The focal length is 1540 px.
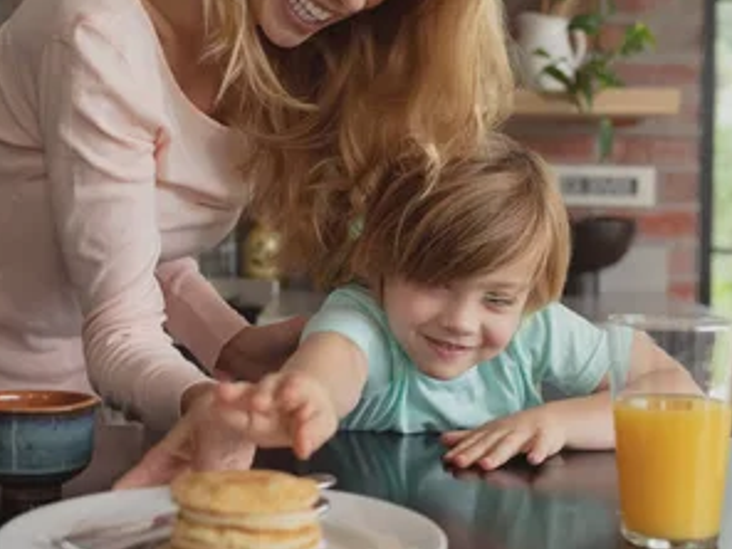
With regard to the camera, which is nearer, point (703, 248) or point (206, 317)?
point (206, 317)

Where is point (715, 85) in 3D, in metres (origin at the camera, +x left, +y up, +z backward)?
(-1.03, 0.56, -4.61)

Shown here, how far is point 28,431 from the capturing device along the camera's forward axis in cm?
100

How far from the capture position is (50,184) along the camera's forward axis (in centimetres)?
136

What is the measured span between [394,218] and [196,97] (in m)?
0.23

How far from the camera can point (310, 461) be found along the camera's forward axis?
4.06 ft

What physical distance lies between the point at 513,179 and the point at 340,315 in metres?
0.22

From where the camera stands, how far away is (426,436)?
137 cm

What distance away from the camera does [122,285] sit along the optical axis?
1287 millimetres

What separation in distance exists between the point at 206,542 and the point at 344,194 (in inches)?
29.9

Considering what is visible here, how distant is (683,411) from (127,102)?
558 millimetres

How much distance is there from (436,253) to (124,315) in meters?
0.32

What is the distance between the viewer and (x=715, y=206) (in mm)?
4596

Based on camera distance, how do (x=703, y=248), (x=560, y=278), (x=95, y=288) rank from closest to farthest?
(x=95, y=288), (x=560, y=278), (x=703, y=248)

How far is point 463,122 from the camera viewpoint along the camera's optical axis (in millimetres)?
1556

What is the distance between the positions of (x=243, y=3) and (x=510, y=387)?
47cm

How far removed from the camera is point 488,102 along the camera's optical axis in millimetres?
1607

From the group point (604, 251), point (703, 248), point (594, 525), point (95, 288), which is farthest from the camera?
point (703, 248)

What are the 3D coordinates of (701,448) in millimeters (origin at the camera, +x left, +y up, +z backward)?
(-219, -114, -1026)

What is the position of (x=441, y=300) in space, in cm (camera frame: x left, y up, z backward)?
(-7, -2, -146)

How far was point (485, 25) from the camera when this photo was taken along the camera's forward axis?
1534mm

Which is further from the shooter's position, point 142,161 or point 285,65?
point 285,65

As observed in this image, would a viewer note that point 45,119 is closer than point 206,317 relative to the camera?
Yes
